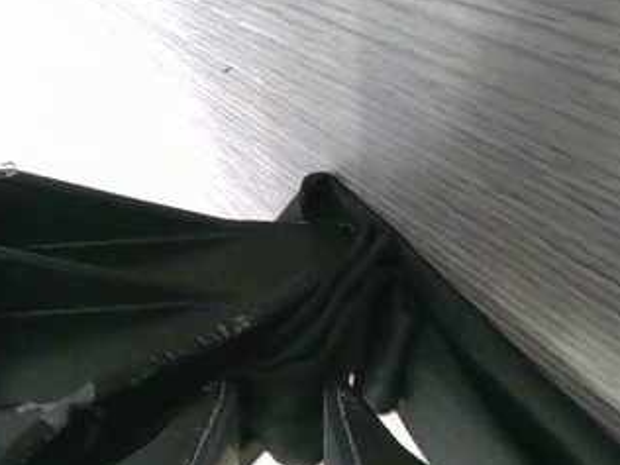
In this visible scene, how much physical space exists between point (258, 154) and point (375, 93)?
0.215 feet

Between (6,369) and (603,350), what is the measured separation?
0.325 ft

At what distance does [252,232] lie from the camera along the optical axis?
16.5 centimetres

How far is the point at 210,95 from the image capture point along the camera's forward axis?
0.746 ft

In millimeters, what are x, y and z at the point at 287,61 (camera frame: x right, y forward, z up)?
(-5, 180, 39)

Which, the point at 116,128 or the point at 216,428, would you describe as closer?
the point at 216,428

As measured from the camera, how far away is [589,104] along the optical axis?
10.8cm

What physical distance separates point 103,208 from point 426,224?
0.066m

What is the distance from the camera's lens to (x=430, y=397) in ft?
0.536

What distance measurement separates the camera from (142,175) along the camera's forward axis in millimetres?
325

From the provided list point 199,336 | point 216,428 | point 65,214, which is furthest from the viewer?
point 65,214

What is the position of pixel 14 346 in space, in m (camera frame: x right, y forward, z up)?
(-0.053, 0.134, -0.020)

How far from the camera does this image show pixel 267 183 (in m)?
0.213

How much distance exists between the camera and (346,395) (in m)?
0.131

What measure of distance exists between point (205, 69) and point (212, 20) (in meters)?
0.020

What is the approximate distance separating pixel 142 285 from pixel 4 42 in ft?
1.394

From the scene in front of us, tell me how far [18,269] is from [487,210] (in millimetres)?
84

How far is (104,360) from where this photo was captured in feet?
0.431

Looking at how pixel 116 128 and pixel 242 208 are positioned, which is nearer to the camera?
pixel 242 208

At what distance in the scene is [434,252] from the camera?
6.04 inches

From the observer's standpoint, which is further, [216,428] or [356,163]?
[356,163]

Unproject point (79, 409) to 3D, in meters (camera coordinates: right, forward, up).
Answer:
(-0.034, 0.111, -0.026)

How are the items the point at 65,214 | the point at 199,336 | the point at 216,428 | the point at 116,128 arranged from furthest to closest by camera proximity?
the point at 116,128 > the point at 65,214 > the point at 199,336 > the point at 216,428
